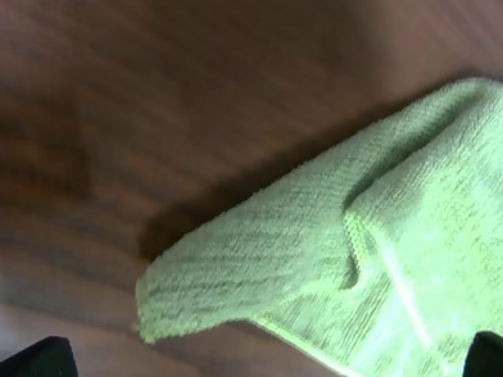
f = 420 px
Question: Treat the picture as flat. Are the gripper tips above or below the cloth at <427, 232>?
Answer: Below

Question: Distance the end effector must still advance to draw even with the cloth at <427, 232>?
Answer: About 8.6 centimeters

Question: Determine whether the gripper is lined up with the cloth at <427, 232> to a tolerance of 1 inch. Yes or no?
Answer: No

